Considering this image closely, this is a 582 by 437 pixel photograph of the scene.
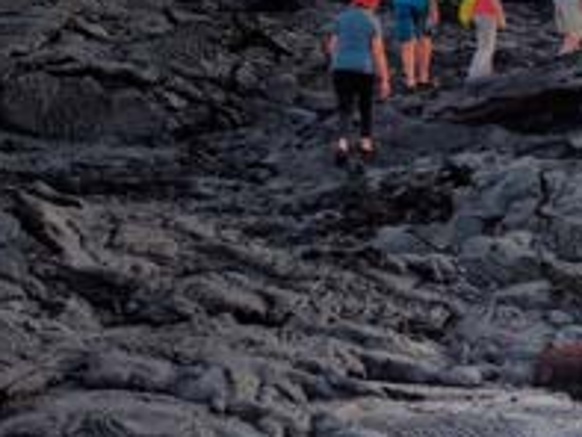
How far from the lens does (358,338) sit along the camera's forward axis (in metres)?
7.46

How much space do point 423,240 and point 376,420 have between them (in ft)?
13.9

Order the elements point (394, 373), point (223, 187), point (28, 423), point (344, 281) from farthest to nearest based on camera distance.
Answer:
1. point (223, 187)
2. point (344, 281)
3. point (394, 373)
4. point (28, 423)

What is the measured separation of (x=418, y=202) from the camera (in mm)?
11244

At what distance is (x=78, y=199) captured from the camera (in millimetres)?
11511

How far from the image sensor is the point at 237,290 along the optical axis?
8.10 metres

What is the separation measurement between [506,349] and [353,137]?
7559mm

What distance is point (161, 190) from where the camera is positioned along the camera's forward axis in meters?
13.1

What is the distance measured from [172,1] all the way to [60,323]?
19.2 meters

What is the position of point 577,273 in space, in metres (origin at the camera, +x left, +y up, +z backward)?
(-1.94, -0.37, -8.85)

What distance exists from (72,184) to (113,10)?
981 centimetres

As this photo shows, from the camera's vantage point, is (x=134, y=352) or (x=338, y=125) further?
(x=338, y=125)

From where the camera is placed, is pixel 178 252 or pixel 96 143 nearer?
pixel 178 252

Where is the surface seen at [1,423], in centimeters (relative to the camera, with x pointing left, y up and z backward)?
(120, -86, -576)

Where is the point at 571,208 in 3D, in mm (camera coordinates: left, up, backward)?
(-2197, 77, -10202)

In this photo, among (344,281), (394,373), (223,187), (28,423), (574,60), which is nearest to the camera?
(28,423)

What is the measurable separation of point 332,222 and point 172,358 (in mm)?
4465

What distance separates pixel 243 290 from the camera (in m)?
8.12

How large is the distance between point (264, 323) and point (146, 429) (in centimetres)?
213

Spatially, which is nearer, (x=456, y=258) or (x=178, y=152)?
(x=456, y=258)

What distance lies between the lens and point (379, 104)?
1610cm

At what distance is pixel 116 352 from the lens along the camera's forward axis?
6631 mm

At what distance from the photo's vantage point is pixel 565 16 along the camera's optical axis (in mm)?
17905
